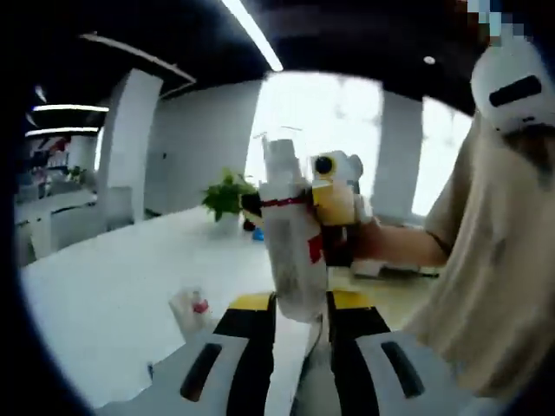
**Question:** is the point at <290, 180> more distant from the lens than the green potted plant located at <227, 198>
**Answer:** No.

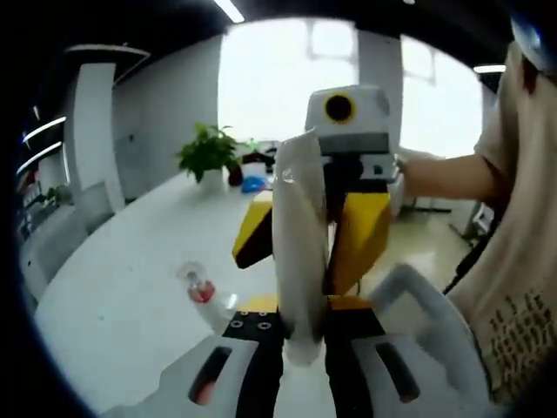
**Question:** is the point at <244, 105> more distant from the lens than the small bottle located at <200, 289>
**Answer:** Yes.

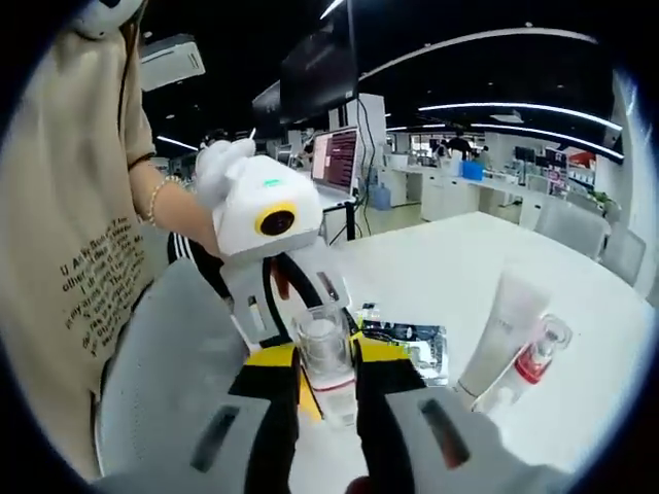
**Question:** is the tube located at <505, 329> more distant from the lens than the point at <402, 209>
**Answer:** No.

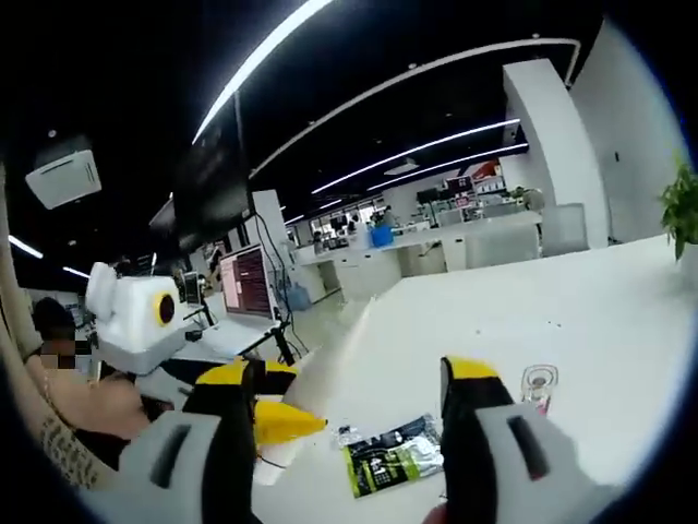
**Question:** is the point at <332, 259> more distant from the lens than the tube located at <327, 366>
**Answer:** Yes.

